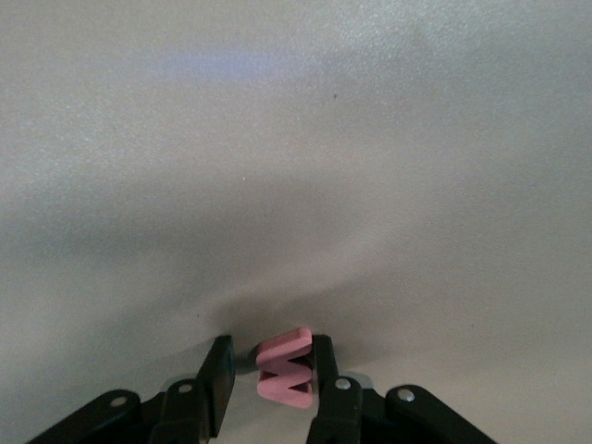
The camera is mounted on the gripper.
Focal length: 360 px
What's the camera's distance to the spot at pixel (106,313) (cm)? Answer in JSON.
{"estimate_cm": 15.0}
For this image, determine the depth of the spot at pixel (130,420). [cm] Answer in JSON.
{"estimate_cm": 10.4}
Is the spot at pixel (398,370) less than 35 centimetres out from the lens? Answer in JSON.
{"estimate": true}
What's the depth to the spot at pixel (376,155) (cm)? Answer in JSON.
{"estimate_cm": 13.7}
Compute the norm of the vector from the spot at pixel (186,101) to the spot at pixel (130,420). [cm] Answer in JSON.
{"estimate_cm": 10.6}
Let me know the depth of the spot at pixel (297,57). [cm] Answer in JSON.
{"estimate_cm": 12.7}
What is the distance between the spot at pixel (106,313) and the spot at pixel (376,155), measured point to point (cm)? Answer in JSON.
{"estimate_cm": 12.8}
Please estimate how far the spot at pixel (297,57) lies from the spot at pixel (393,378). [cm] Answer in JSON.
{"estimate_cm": 14.3}
